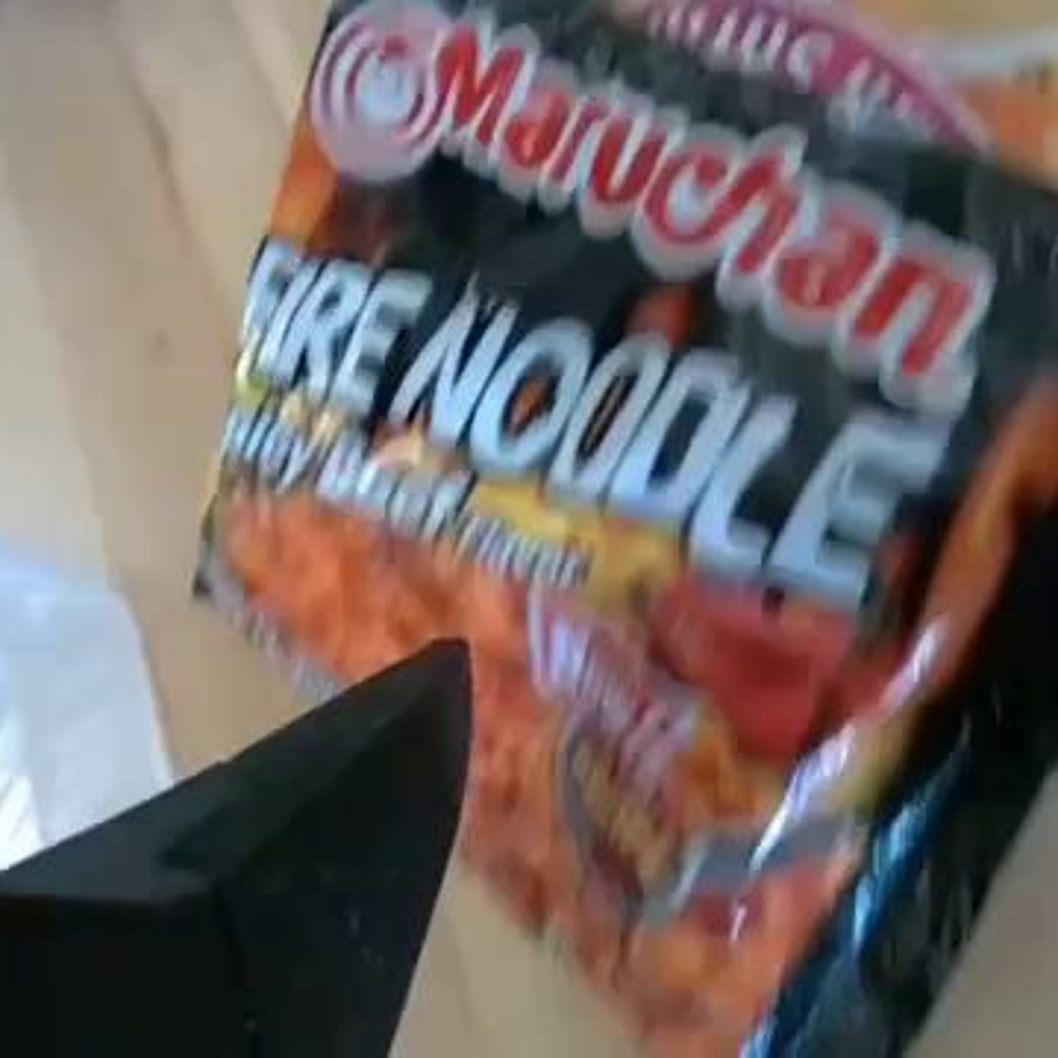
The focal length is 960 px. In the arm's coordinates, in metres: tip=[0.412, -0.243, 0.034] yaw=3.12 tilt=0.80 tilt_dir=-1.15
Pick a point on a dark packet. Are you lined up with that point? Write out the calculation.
Dark packet: pixel (668, 530)
Spot straight below the gripper: (764, 691)
Gap right in the image ≈ -0.006 m
Gap up in the image ≈ 0.016 m
Image right, in the arm's axes = (cos(yaw), sin(yaw)) = (cos(3.12), sin(3.12)) = (-1.000, 0.022)
Image up, in the arm's axes = (-sin(yaw), cos(yaw)) = (-0.022, -1.000)
Move = gap right × image right + gap up × image up = -0.006 × (-1.000, 0.022) + 0.016 × (-0.022, -1.000) = (0.006, -0.016) m
Goal = tip + move = (0.412, -0.243) + (0.006, -0.016) = (0.418, -0.259) m
Length of the move = √(0.006² + (-0.016)²) = 0.017 m
Lined up (within 0.02 m)? 0.017 < 0.02, so yes
